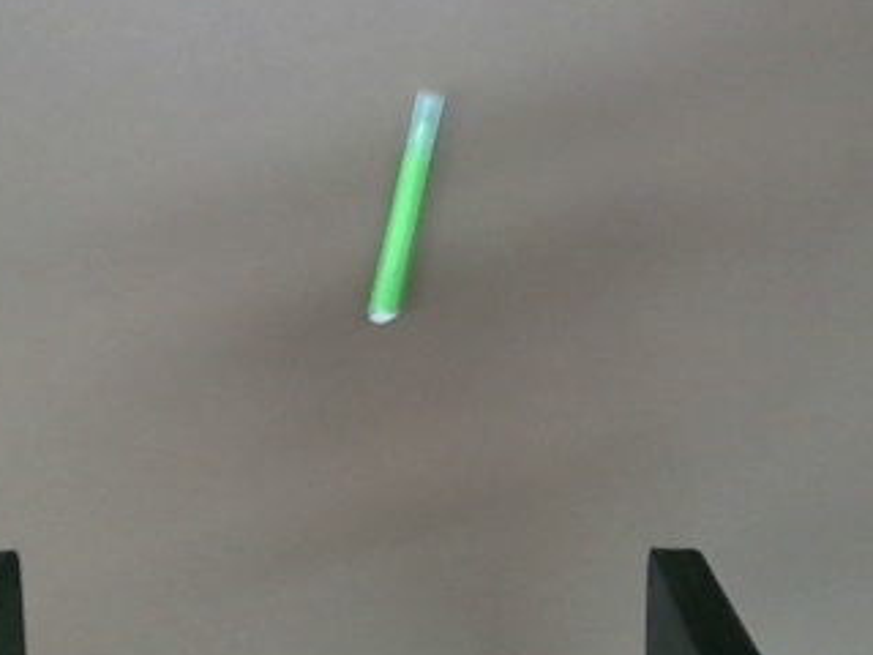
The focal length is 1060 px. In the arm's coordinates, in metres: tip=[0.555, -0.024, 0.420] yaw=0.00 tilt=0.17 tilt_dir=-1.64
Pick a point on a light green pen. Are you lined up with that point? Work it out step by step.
Light green pen: at (429, 107)
Spot straight below the gripper: (393, 86)
Offset right in the image ≈ 0.019 m
Offset up in the image ≈ -0.012 m
Image right, in the arm's axes = (cos(yaw), sin(yaw)) = (cos(0.00), sin(0.00)) = (1.000, 0.000)
Image up, in the arm's axes = (-sin(yaw), cos(yaw)) = (0.000, 1.000)
Move = offset right * image right + offset up * image up = 0.019 * (1.000, 0.000) + (-0.012) * (0.000, 1.000) = (0.019, -0.012) m
New position = tip + move = (0.555, -0.024) + (0.019, -0.012) = (0.574, -0.036) m
Distance to move = sqrt(0.019^2 + (-0.012)^2) = 0.022 m
Lined up (within 0.02 m)? 0.022 >= 0.02, so no
